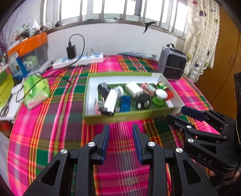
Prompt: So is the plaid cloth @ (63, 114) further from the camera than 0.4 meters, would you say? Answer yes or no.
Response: No.

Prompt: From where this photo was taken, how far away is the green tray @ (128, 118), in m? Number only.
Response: 0.184

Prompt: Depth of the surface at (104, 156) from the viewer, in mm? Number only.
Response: 74

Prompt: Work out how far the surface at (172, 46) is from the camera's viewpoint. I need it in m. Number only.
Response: 0.283

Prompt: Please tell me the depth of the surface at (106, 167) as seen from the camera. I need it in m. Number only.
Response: 0.130

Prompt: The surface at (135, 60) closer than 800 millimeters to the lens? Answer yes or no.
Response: Yes.

